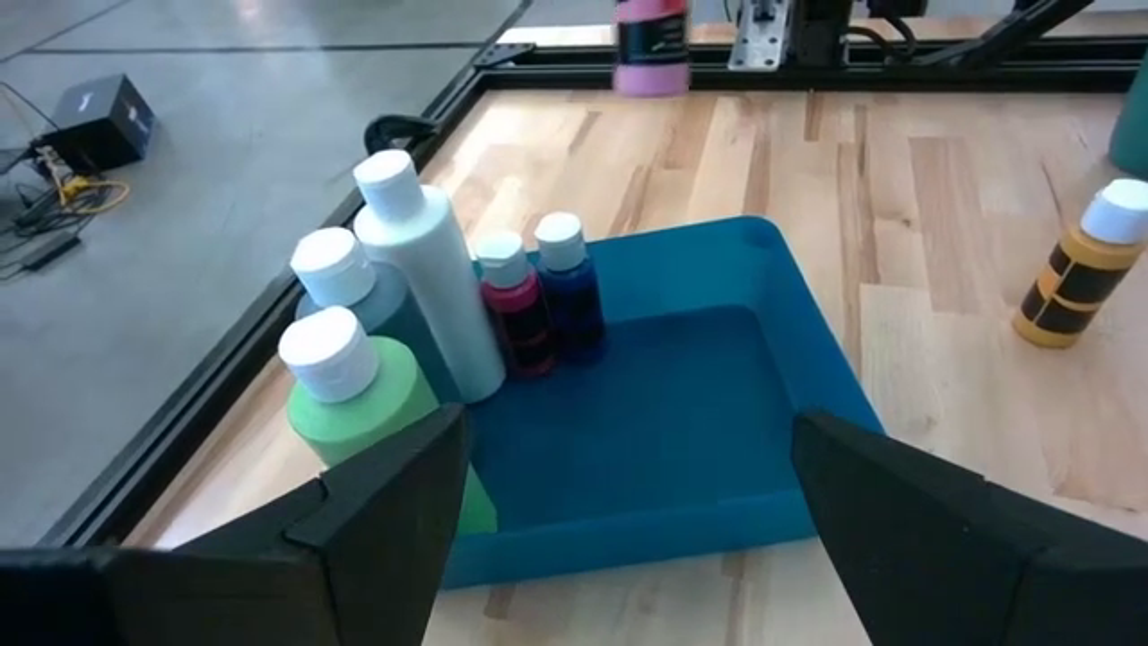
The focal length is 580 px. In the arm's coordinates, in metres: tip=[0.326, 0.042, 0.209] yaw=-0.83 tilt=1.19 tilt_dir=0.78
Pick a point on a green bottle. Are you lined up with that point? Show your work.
Green bottle: pixel (361, 393)
Spot straight below the gripper: below the picture
Offset right in the picture ≈ -0.095 m
Offset up in the picture ≈ 0.069 m
Picture right, in the arm's axes = (cos(yaw), sin(yaw)) = (cos(-0.83), sin(-0.83)) = (0.675, -0.738)
Picture up, in the arm's axes = (-sin(yaw), cos(yaw)) = (0.738, 0.675)
Move = offset right × picture right + offset up × picture up = -0.095 × (0.675, -0.738) + 0.069 × (0.738, 0.675) = (-0.013, 0.117) m
Target = tip + move = (0.326, 0.042) + (-0.013, 0.117) = (0.313, 0.159) m
Distance to move = √((-0.013)² + 0.117²) = 0.118 m
Lined up (within 0.02 m)? 0.118 ≥ 0.02, so no
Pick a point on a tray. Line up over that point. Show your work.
Tray: pixel (632, 456)
Spot straight below the gripper: below the picture
Offset right in the picture ≈ 0.000 m
Offset up in the picture ≈ 0.130 m
Picture right, in the arm's axes = (cos(yaw), sin(yaw)) = (cos(-0.83), sin(-0.83)) = (0.675, -0.738)
Picture up, in the arm's axes = (-sin(yaw), cos(yaw)) = (0.738, 0.675)
Move = offset right × picture right + offset up × picture up = 0.000 × (0.675, -0.738) + 0.130 × (0.738, 0.675) = (0.096, 0.088) m
Target = tip + move = (0.326, 0.042) + (0.096, 0.088) = (0.422, 0.130) m
Distance to move = √(0.096² + 0.088²) = 0.130 m
Lined up to begin with (within 0.02 m)? 0.130 ≥ 0.02, so no
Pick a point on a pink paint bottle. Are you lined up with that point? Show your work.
Pink paint bottle: pixel (655, 60)
Spot straight below the gripper: below the picture
Offset right in the picture ≈ 0.024 m
Offset up in the picture ≈ 0.201 m
Picture right, in the arm's axes = (cos(yaw), sin(yaw)) = (cos(-0.83), sin(-0.83)) = (0.675, -0.738)
Picture up, in the arm's axes = (-sin(yaw), cos(yaw)) = (0.738, 0.675)
Move = offset right × picture right + offset up × picture up = 0.024 × (0.675, -0.738) + 0.201 × (0.738, 0.675) = (0.165, 0.118) m
Target = tip + move = (0.326, 0.042) + (0.165, 0.118) = (0.491, 0.160) m
Distance to move = √(0.165² + 0.118²) = 0.203 m
Lined up (within 0.02 m)? 0.203 ≥ 0.02, so no
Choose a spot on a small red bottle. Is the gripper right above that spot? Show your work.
Small red bottle: pixel (512, 286)
Spot straight below the gripper: below the picture
Offset right in the picture ≈ -0.060 m
Offset up in the picture ≈ 0.189 m
Picture right, in the arm's axes = (cos(yaw), sin(yaw)) = (cos(-0.83), sin(-0.83)) = (0.675, -0.738)
Picture up, in the arm's axes = (-sin(yaw), cos(yaw)) = (0.738, 0.675)
Move = offset right × picture right + offset up × picture up = -0.060 × (0.675, -0.738) + 0.189 × (0.738, 0.675) = (0.099, 0.172) m
Target = tip + move = (0.326, 0.042) + (0.099, 0.172) = (0.425, 0.214) m
Distance to move = √(0.099² + 0.172²) = 0.198 m
Lined up (within 0.02 m)? 0.198 ≥ 0.02, so no
